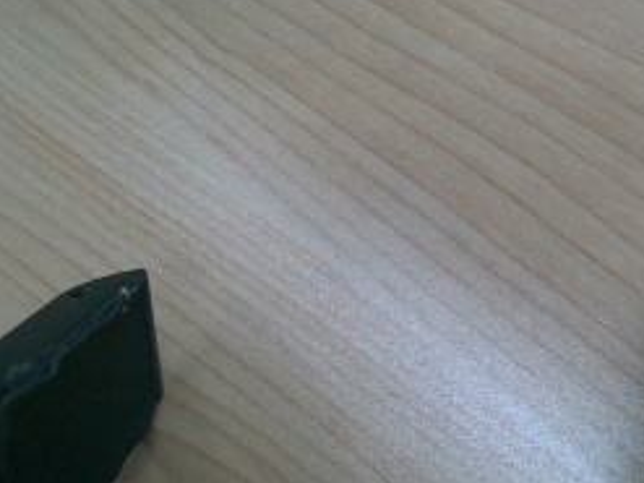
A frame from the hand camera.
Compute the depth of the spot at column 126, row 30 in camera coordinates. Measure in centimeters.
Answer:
14.4
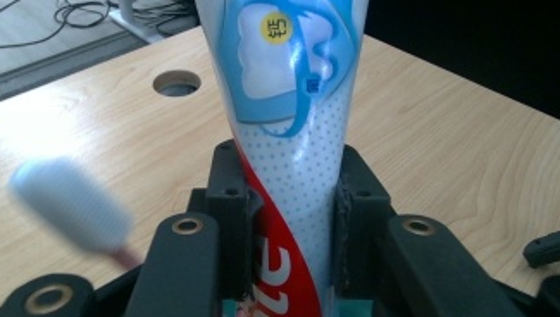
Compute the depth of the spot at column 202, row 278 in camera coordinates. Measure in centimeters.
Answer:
6.0
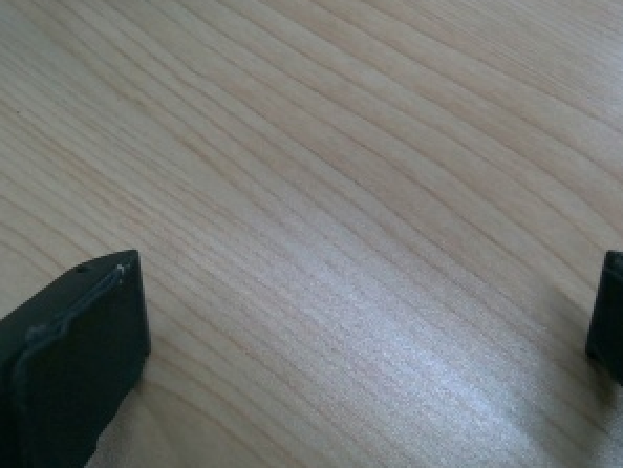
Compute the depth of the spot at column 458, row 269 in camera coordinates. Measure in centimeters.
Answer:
10.4
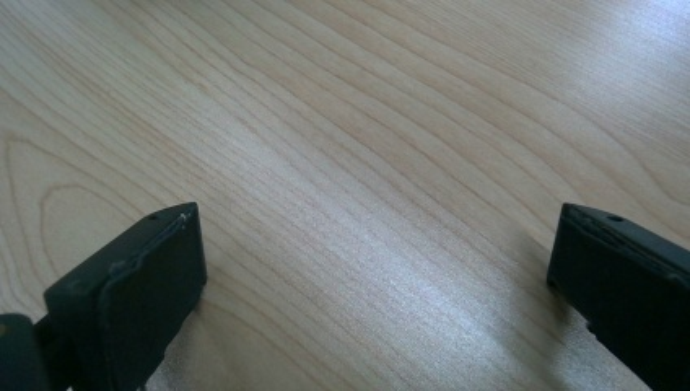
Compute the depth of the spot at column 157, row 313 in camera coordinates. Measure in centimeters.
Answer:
6.6
